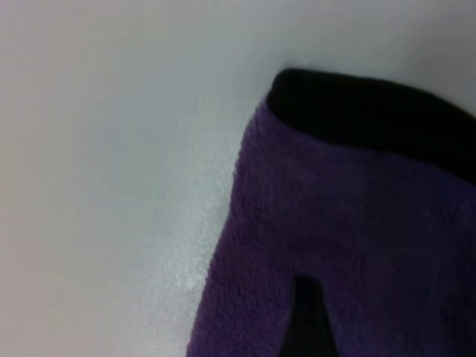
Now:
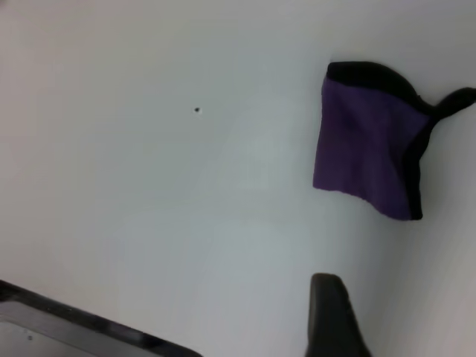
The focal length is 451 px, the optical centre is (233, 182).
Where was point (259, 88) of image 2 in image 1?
[146, 92]
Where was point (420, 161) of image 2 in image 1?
out of view
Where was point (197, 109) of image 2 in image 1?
out of view
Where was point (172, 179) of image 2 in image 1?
out of view
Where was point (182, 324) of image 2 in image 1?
out of view
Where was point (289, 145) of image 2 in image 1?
[212, 242]
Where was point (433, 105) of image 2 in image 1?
out of view
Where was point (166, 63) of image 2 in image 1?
out of view
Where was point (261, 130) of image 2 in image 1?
[145, 198]
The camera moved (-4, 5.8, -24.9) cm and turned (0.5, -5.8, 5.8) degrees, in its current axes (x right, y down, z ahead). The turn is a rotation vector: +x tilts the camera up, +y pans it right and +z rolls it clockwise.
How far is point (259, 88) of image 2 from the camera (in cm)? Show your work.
In image 1: (146, 92)
Lens distortion: small
Corrected for the turn = (146, 92) rotated by (-0.5, 5.8, -5.8) degrees = (184, 104)
Disparity in x = 184 - 259 = -75 px
Pixels from centre = 184 - 233 = -49 px
Depth = (focal length * move right - pixels from centre * move ahead) / disparity = (451 * (-4) - (-49) * (-24.9)) / (-75) = (-1804 - 1220.1) / (-75) = -3024.1 / (-75) = 40.3 cm
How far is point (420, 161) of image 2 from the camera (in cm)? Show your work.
In image 1: out of view, so can't triangulate
Depth ≈ 40.5 cm
